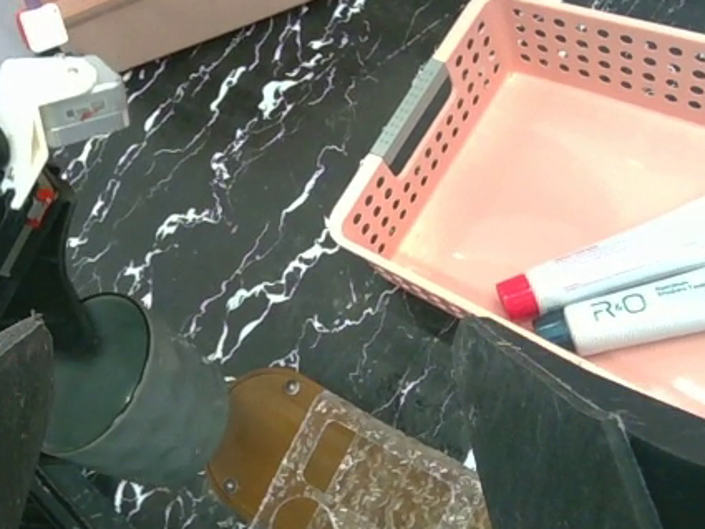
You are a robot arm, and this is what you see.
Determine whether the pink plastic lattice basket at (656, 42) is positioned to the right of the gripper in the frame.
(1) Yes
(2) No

(1) Yes

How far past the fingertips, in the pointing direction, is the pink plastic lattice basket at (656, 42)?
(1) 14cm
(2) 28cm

(2) 28cm

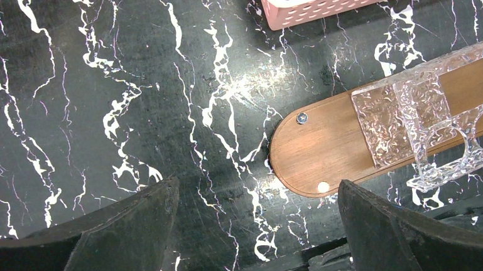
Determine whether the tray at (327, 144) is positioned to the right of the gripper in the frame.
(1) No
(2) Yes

(2) Yes

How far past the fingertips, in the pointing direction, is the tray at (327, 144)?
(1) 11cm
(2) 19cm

(1) 11cm

